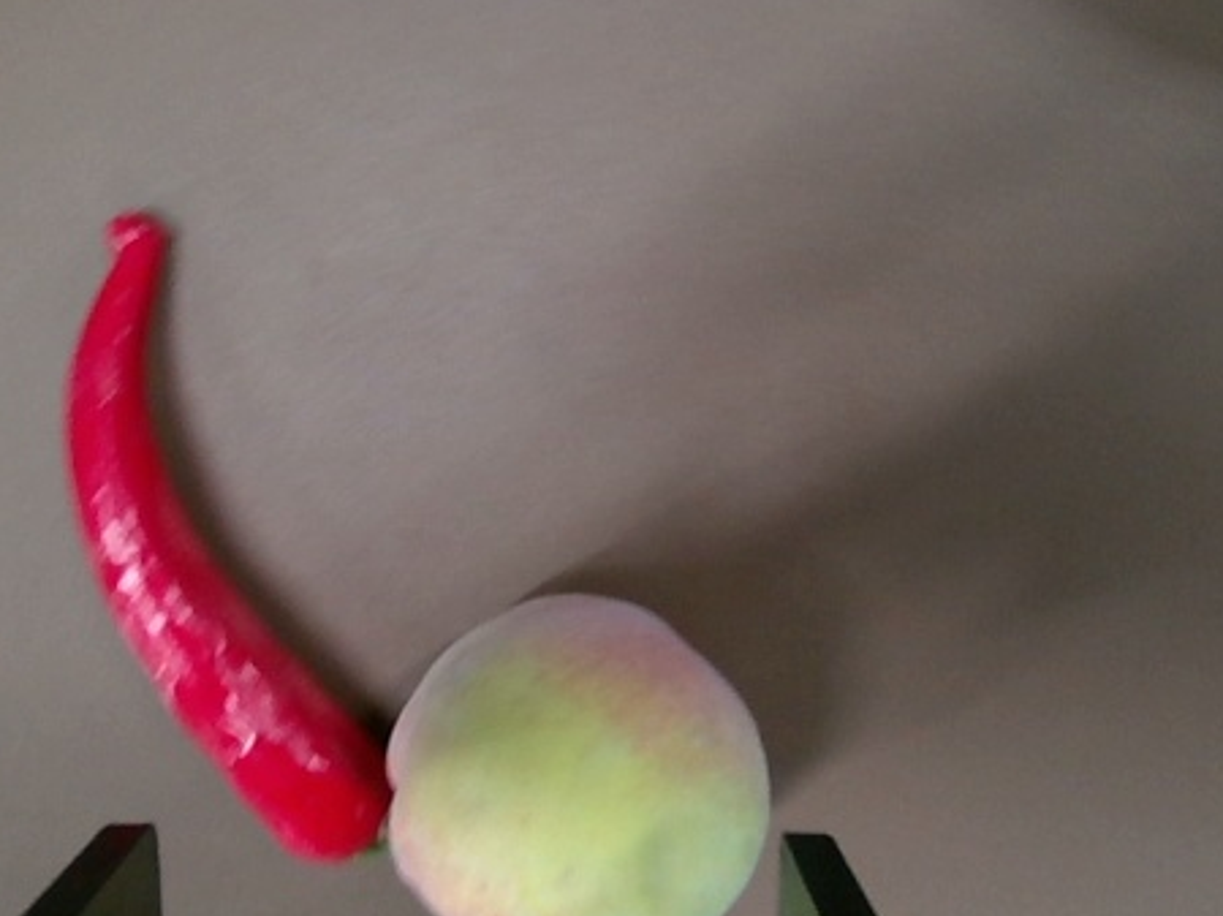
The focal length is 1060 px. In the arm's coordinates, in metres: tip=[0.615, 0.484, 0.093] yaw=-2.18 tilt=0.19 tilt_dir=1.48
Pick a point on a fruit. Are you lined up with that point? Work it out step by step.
Fruit: at (580, 816)
Where the gripper would land: (507, 779)
Gap right in the picture ≈ 0.013 m
Gap up in the picture ≈ -0.005 m
Picture right, in the arm's axes = (cos(yaw), sin(yaw)) = (cos(-2.18), sin(-2.18)) = (-0.572, -0.820)
Picture up, in the arm's axes = (-sin(yaw), cos(yaw)) = (0.820, -0.572)
Move = gap right × picture right + gap up × picture up = 0.013 × (-0.572, -0.820) + (-0.005) × (0.820, -0.572) = (-0.012, -0.008) m
Goal = tip + move = (0.615, 0.484) + (-0.012, -0.008) = (0.603, 0.476) m
Distance to move = √((-0.012)² + (-0.008)²) = 0.014 m
Lined up (within 0.02 m)? 0.014 < 0.02, so yes
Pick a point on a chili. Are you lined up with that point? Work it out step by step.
Chili: at (243, 694)
Where the gripper would land: (507, 779)
Gap right in the picture ≈ -0.071 m
Gap up in the picture ≈ -0.008 m, ignoring height (the point only appears above the landing spot because of the viewpoint)
Picture right, in the arm's axes = (cos(yaw), sin(yaw)) = (cos(-2.18), sin(-2.18)) = (-0.572, -0.820)
Picture up, in the arm's axes = (-sin(yaw), cos(yaw)) = (0.820, -0.572)
Move = gap right × picture right + gap up × picture up = -0.071 × (-0.572, -0.820) + (-0.008) × (0.820, -0.572) = (0.034, 0.063) m
Goal = tip + move = (0.615, 0.484) + (0.034, 0.063) = (0.649, 0.547) m
Distance to move = √(0.034² + 0.063²) = 0.072 m
Lined up (within 0.02 m)? 0.072 ≥ 0.02, so no
